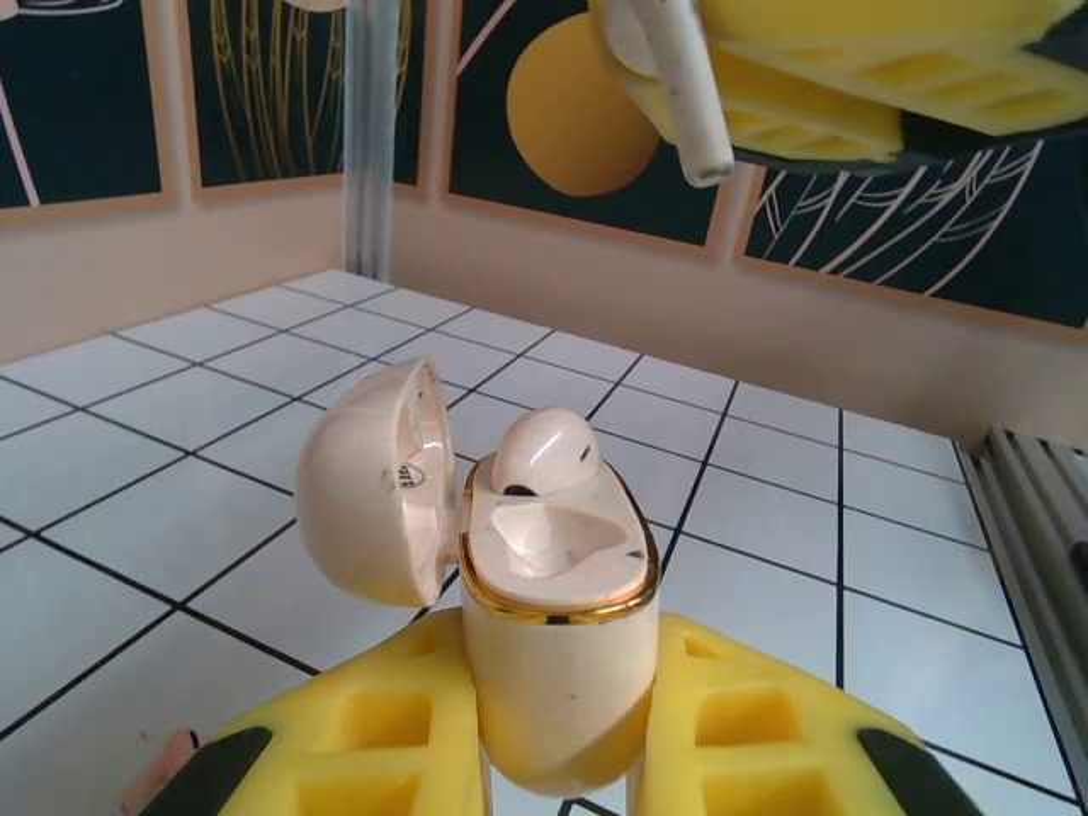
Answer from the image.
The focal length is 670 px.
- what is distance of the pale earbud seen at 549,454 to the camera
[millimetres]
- 91 mm
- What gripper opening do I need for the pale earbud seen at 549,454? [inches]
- 0.6 in
